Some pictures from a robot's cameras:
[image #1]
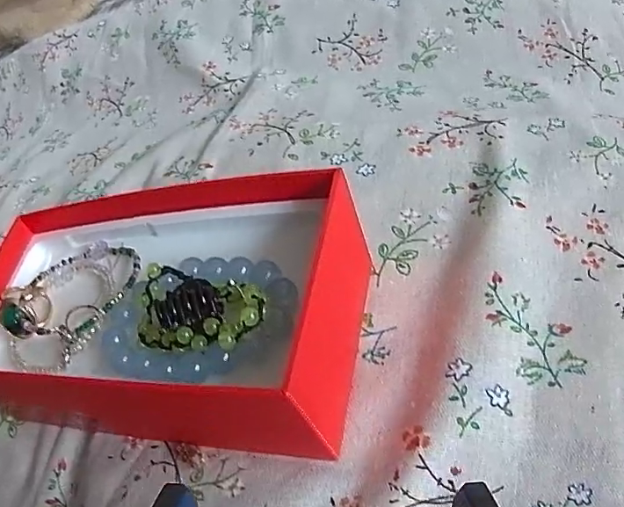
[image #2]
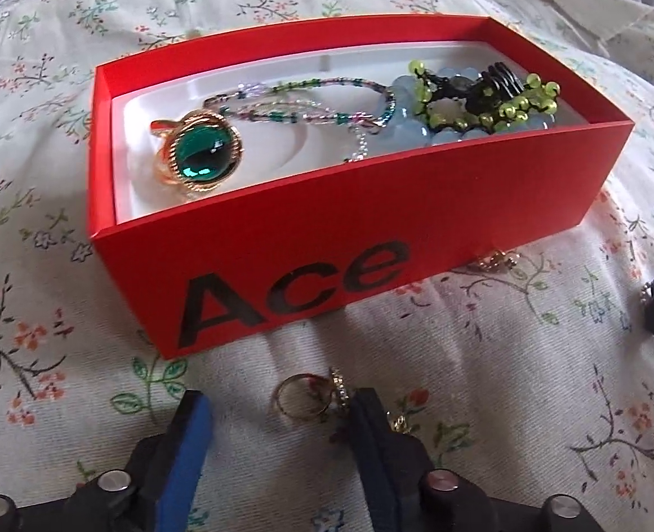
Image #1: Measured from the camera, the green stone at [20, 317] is 0.222 meters away.
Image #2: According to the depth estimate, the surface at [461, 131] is 0.126 meters from the camera.
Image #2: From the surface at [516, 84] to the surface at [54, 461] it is 0.196 meters.
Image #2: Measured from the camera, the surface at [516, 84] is 0.130 meters away.
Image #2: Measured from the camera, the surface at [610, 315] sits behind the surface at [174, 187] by 0.028 meters.
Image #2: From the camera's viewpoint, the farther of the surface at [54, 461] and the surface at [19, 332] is the surface at [19, 332].
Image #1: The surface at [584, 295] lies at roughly 0.205 meters from the camera.
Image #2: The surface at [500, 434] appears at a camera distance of 0.104 meters.
